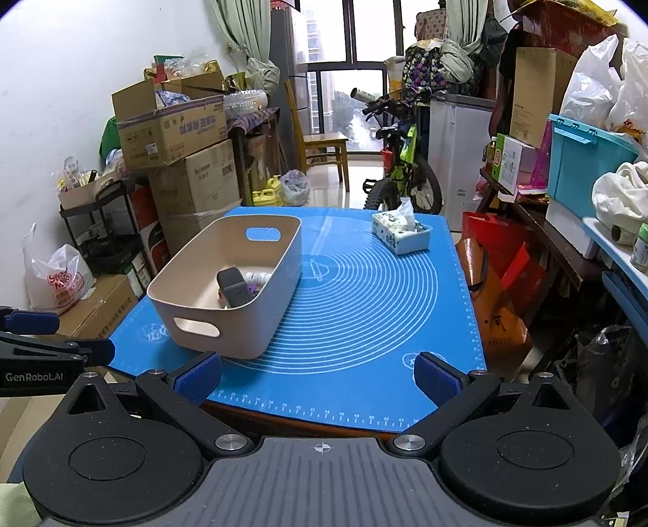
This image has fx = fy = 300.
which farther the spot at column 487, row 136 or the bin at pixel column 280, row 292: spot at column 487, row 136
farther from viewpoint the remote at pixel column 235, row 290 vs the spot at column 504, row 173: spot at column 504, row 173
the spot at column 305, row 86 z-depth (mm): 2594
the spot at column 160, row 408 depth estimate (mm): 68
